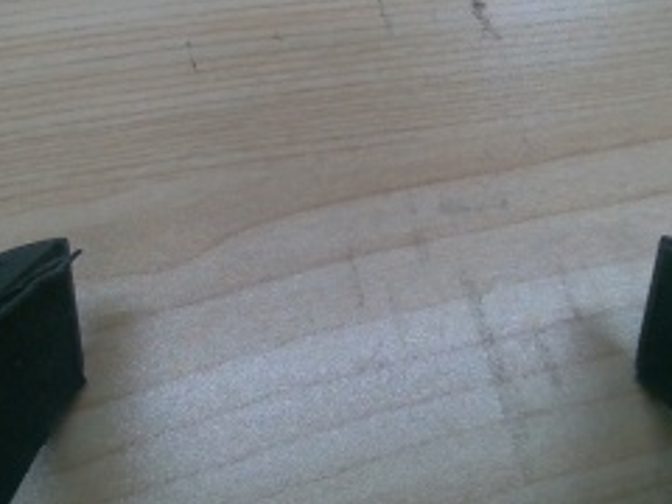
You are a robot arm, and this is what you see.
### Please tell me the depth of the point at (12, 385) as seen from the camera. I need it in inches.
2.7 in

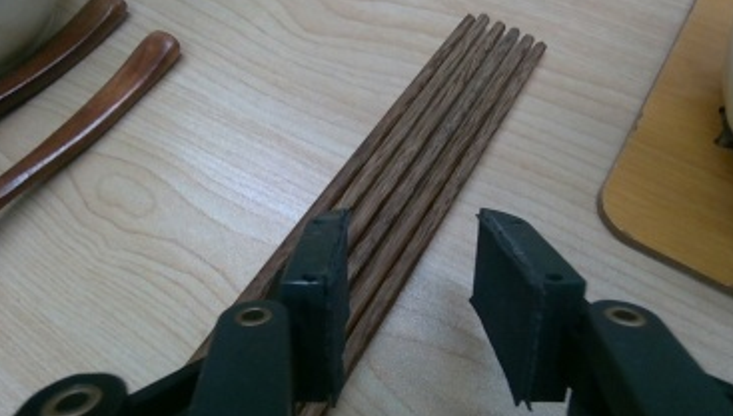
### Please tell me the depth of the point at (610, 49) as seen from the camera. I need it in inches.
6.5 in

